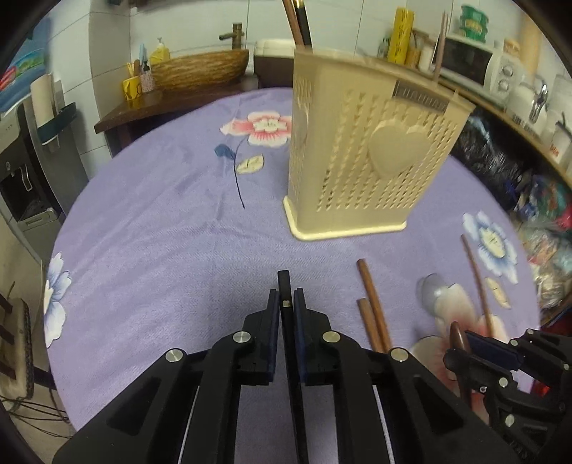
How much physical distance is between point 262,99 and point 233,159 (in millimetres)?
261

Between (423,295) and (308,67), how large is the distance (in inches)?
7.75

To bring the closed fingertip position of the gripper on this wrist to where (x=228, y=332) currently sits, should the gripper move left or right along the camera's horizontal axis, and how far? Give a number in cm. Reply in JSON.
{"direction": "left", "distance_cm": 4.1}

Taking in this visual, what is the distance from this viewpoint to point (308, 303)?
161mm

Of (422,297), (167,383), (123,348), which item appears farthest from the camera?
(422,297)

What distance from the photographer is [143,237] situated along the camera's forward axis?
0.18 m

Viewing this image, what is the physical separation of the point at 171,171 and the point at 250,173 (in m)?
0.11

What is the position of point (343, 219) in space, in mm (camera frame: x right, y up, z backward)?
(51, 18, -192)

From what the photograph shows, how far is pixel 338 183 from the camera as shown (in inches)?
6.12

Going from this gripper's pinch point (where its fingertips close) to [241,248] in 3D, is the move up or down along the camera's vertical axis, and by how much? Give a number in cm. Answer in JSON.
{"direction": "up", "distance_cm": 2.7}

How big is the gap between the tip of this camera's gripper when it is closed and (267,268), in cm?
5.1

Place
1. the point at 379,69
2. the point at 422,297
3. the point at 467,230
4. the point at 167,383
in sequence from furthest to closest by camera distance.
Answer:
the point at 467,230, the point at 422,297, the point at 379,69, the point at 167,383

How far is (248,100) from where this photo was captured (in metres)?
0.42

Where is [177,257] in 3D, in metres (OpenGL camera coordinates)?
(-0.095, -0.016, -0.174)

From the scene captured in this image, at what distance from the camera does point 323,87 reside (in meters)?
0.10

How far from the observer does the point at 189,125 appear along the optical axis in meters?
0.35

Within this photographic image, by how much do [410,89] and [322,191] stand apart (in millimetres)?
99

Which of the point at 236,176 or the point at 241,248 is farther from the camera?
the point at 236,176

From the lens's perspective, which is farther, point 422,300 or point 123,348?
point 422,300

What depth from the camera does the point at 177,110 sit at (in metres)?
0.56

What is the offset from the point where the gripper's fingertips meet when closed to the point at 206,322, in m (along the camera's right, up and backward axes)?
(-0.058, -0.025, -0.013)

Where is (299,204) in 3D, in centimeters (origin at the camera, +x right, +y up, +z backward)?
(1.0, 2.9, -17.8)

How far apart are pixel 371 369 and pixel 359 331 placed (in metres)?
0.09

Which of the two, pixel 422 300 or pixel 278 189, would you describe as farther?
pixel 278 189

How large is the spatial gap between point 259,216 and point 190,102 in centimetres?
59.8

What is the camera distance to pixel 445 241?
21.9 centimetres

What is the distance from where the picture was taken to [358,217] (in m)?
0.19
